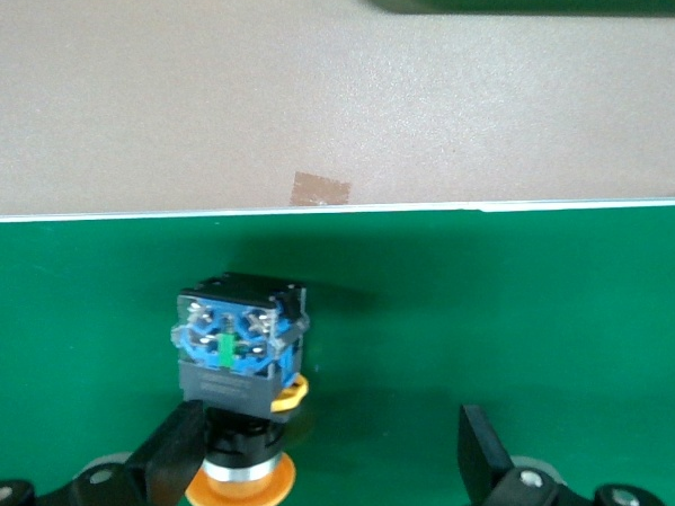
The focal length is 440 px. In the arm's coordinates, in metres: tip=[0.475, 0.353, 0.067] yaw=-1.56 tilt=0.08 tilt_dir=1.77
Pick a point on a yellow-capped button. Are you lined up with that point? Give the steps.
Yellow-capped button: at (239, 369)
Spot straight below the gripper: (335, 412)
Error right in the picture ≈ -0.028 m
Error up in the picture ≈ 0.026 m
Picture right, in the arm's axes = (cos(yaw), sin(yaw)) = (cos(-1.56), sin(-1.56)) = (0.011, -1.000)
Picture up, in the arm's axes = (-sin(yaw), cos(yaw)) = (1.000, 0.011)
Move = error right × picture right + error up × picture up = -0.028 × (0.011, -1.000) + 0.026 × (1.000, 0.011) = (0.026, 0.028) m
New position = tip + move = (0.475, 0.353) + (0.026, 0.028) = (0.501, 0.381) m
Length of the move = √(0.026² + 0.028²) = 0.038 m
Lined up (within 0.02 m)? 0.038 ≥ 0.02, so no
